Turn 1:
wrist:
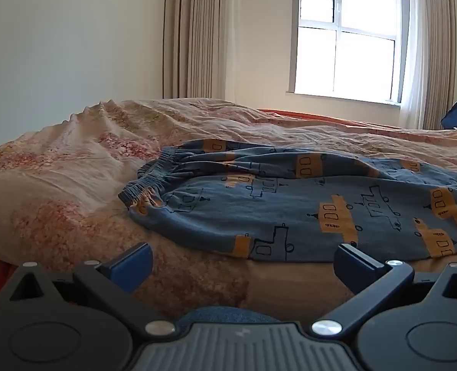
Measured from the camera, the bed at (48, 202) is 30.5 centimeters away.
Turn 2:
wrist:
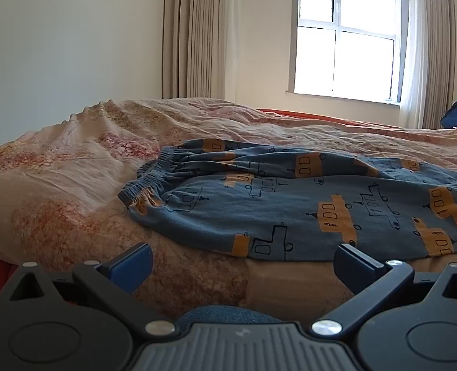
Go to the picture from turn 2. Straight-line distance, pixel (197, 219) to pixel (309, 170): 19.5 centimeters.
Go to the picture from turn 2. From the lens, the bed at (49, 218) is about 29.0 centimeters away.
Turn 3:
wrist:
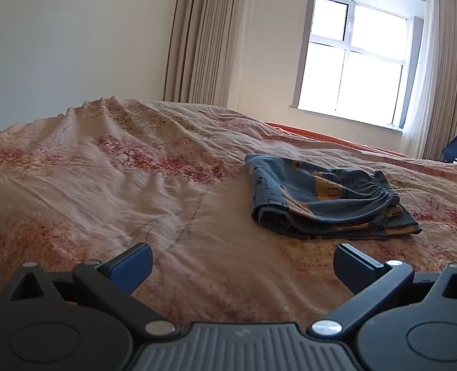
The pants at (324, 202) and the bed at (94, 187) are 28.3 centimeters apart.
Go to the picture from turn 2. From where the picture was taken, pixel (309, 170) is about 40.9 centimeters away.
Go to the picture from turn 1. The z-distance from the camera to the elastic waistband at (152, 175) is 37.7 centimeters.
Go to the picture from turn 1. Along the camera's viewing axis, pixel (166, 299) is 26.2 centimeters out.
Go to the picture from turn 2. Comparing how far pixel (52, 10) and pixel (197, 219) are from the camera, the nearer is pixel (197, 219).
